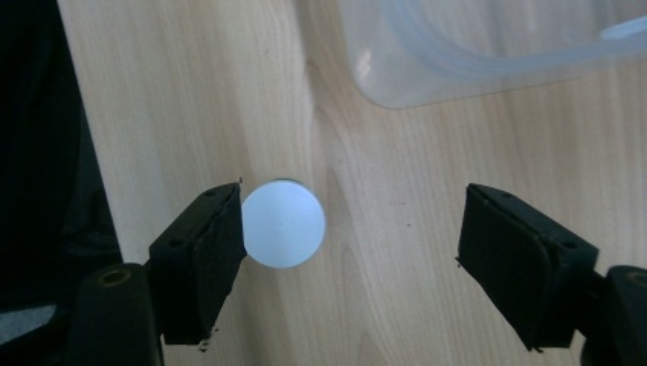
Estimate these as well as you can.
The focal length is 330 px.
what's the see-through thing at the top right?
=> a clear plastic container
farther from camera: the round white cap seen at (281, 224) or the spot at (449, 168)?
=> the spot at (449, 168)
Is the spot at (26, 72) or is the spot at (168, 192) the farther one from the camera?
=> the spot at (26, 72)
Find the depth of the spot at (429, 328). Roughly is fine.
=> 22 cm
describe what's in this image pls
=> A black two-jaw gripper is open over a light wood-grain surface, with a flat white disc next to the left jaw and part of a clear plastic container at the top right.
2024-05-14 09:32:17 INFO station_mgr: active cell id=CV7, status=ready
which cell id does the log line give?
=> The active cell id is CV7.
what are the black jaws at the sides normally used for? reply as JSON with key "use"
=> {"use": "gripping and holding objects"}
